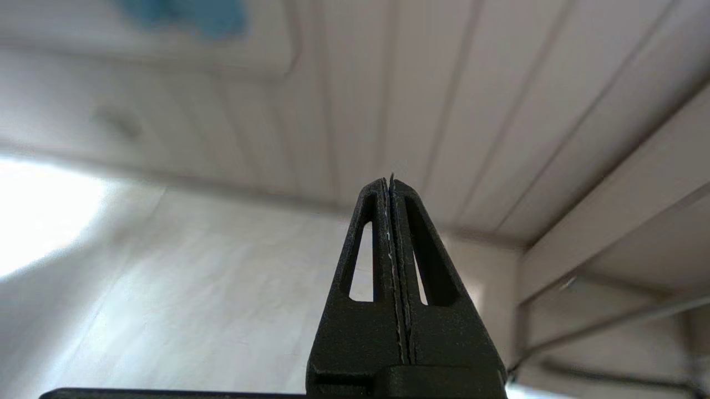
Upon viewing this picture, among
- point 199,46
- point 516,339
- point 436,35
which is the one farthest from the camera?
point 516,339

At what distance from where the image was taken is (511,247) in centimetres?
107.3

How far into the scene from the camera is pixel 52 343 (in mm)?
950

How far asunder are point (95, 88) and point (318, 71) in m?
0.54

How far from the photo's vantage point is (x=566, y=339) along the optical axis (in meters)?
0.73

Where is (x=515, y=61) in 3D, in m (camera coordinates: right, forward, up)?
(0.247, 0.556, 0.223)

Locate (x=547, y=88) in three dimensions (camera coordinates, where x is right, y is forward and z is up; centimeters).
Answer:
(31.2, 58.5, 19.0)

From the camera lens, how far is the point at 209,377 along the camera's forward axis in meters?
0.89

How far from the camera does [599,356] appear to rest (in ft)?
3.05

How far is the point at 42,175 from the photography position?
47.63 inches

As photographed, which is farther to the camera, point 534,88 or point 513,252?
point 513,252

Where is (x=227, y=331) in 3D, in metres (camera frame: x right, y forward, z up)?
(-0.340, 0.948, -0.335)

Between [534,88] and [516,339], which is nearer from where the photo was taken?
[534,88]

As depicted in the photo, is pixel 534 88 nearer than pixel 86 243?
Yes

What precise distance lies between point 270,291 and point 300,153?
399 millimetres

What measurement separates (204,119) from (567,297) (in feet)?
3.49

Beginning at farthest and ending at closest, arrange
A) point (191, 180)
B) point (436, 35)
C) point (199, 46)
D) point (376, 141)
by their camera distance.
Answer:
point (191, 180)
point (376, 141)
point (199, 46)
point (436, 35)

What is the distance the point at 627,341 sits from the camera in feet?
3.11

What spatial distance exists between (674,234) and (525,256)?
33.5cm

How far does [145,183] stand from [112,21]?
66.0 cm

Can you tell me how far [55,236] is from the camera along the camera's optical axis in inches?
43.44

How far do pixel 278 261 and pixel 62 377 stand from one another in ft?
1.96

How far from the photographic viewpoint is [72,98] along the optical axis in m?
0.86
